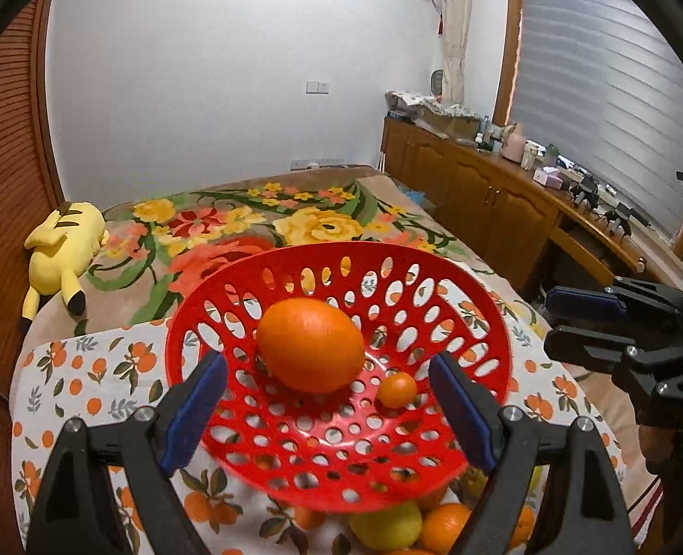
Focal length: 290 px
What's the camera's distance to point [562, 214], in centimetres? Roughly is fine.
100 cm.

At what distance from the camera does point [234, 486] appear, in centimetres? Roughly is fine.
17 cm.

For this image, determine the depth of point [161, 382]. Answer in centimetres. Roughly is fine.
23 cm.

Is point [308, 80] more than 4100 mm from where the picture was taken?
No.

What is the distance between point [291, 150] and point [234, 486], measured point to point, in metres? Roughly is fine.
2.12 m.

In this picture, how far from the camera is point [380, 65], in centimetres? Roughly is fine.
172 cm.

